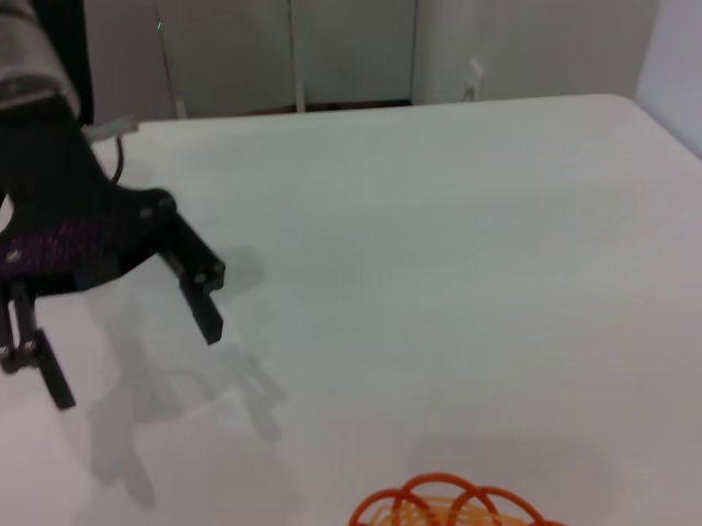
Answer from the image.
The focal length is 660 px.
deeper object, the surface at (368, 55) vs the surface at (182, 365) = The surface at (368, 55).
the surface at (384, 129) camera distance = 65 cm.
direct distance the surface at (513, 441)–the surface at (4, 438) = 28 cm.
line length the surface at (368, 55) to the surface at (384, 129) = 122 cm.
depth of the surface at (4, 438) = 36 cm.
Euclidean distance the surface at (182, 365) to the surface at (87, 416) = 6 cm.
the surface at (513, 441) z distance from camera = 37 cm.
